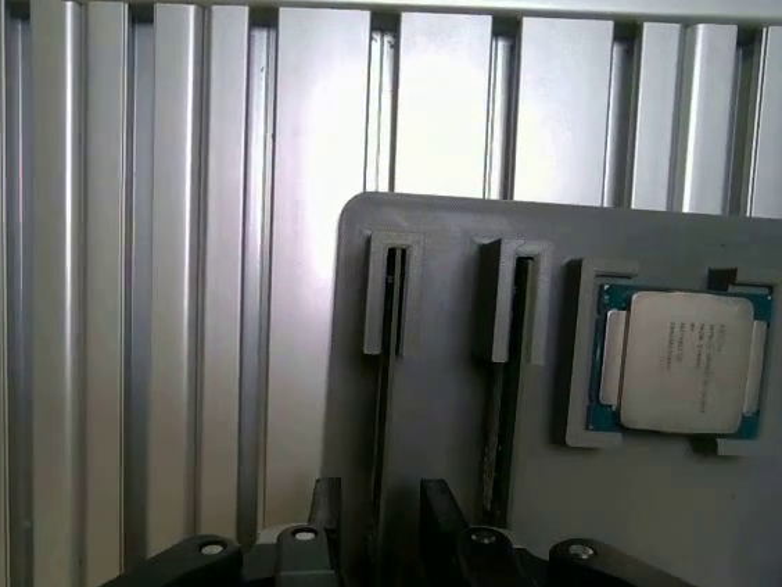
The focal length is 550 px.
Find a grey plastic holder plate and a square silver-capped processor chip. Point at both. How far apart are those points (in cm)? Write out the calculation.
Grey plastic holder plate: at (693, 512), depth ≈ 17.9 cm
Square silver-capped processor chip: at (688, 346), depth ≈ 16.1 cm
Difference across the image ≈ 5.7 cm
Depth difference = 17.9 − 16.1 = 1.8 cm
Straight-line distance = √(difference across the image² + depth difference²) = √(5.7² + 1.8²) = 6.0 cm
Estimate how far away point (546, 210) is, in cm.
17.4
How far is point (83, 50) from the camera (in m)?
0.18
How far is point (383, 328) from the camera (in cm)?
16.0
